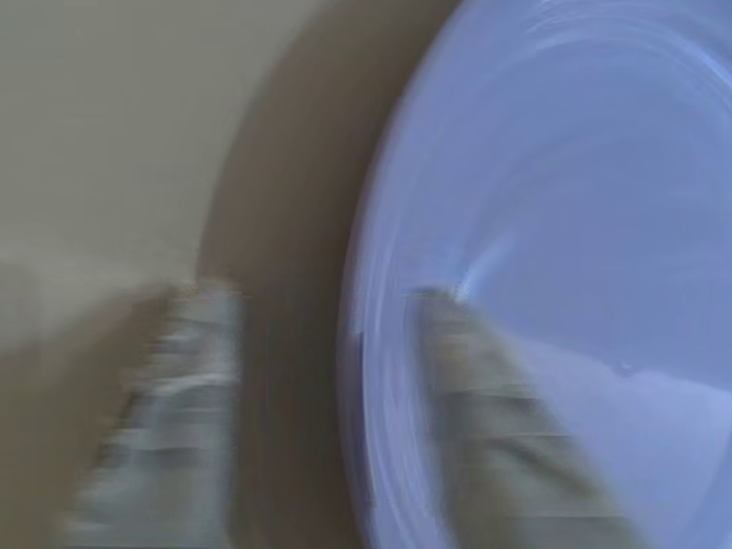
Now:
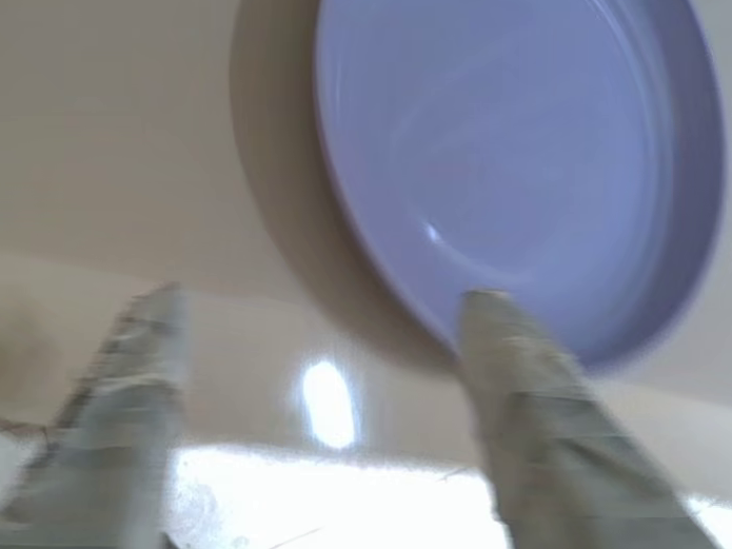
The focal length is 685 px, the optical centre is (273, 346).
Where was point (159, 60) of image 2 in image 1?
[55, 344]
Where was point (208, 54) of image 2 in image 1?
[146, 315]
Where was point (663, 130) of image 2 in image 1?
out of view
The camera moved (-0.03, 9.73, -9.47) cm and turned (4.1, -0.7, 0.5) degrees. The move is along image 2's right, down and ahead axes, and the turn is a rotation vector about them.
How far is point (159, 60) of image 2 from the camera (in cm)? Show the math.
Match in image 1: (55, 344)
Lens distortion: small
Corrected for the turn = (55, 344) rotated by (-4.1, 0.7, -0.5) degrees = (64, 395)
Shift in y = 395 - 60 = 335 px
Pixels from centre = 395 - 346 = 49 px
Depth = (focal length × move down - pixels from centre × move ahead) / shift = (685 × 9.73 - 49 × (-9.47)) / 335 = (6665.05 - (-464.03)) / 335 = 7129.08 / 335 = 21.3 cm
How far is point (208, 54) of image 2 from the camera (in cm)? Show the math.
Match in image 1: (146, 315)
Lens distortion: small
Corrected for the turn = (146, 315) rotated by (-4.1, 0.7, -0.5) degrees = (155, 365)
Shift in y = 365 - 54 = 311 px
Pixels from centre = 365 - 346 = 19 px
Depth = (focal length × move down - pixels from centre × move ahead) / shift = (685 × 9.73 - 19 × (-9.47)) / 311 = (6665.05 - (-179.93)) / 311 = 6844.98 / 311 = 22.0 cm
